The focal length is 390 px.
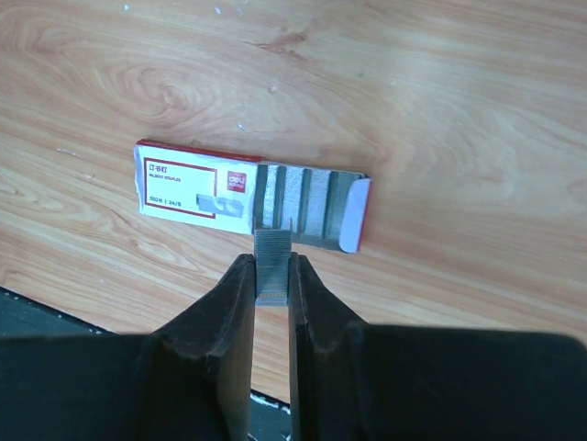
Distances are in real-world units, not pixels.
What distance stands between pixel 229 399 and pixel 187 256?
0.556ft

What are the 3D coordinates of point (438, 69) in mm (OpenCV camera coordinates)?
(62, -65, 171)

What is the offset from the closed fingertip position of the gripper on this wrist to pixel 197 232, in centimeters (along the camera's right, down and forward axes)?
(-4.0, -1.0, 7.5)

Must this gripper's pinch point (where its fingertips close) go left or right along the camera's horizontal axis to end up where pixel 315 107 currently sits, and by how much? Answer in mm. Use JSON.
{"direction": "right", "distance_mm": 25}

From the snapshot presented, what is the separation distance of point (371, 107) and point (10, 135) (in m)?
0.214

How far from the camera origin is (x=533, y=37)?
161 mm

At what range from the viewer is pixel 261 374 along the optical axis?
0.811ft

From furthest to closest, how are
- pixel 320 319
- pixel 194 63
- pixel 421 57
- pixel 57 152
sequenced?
pixel 57 152
pixel 194 63
pixel 421 57
pixel 320 319

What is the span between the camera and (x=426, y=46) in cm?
16.9

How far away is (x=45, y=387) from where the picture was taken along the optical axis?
3.0 centimetres

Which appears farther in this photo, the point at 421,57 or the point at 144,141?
the point at 144,141

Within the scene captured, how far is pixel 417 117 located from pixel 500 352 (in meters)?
0.161

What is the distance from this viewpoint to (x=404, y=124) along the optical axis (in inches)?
7.14

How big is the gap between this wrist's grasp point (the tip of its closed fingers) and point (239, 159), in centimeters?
6.6

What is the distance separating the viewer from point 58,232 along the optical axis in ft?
0.805

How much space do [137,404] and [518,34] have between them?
188 millimetres

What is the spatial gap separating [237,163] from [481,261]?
12.8cm

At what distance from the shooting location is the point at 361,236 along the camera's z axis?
0.203m

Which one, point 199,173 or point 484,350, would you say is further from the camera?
point 199,173

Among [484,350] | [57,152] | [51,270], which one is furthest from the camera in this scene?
[51,270]

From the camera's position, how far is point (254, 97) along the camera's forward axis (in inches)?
7.52

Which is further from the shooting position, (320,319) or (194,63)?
(194,63)

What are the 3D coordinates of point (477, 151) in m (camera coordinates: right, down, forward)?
(0.081, -0.031, 0.179)

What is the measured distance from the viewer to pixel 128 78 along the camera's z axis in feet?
0.659

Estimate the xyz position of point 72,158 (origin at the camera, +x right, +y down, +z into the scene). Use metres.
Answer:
(-0.131, -0.037, 0.224)

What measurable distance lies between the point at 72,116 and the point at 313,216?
0.485 feet

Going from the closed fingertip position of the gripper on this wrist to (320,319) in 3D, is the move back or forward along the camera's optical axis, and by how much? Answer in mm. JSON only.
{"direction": "back", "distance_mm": 63}
